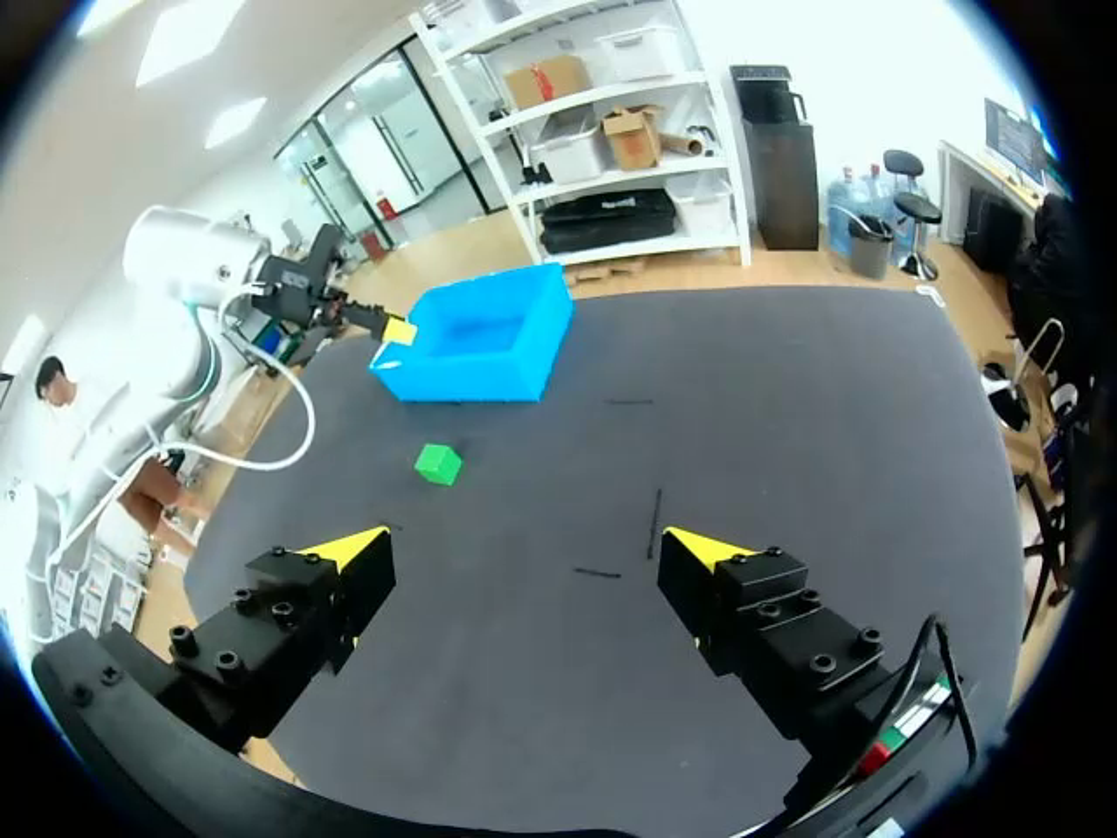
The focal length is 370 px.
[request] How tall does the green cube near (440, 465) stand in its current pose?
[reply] About 2.7 centimeters
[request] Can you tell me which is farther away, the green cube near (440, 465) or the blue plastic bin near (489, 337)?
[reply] The blue plastic bin
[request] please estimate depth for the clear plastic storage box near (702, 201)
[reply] About 140.2 centimeters
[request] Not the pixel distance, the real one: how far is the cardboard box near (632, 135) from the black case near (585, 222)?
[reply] About 61.1 centimeters
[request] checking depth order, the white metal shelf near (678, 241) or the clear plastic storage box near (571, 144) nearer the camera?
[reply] The clear plastic storage box
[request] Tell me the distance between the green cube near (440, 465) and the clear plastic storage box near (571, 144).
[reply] About 154.7 centimeters
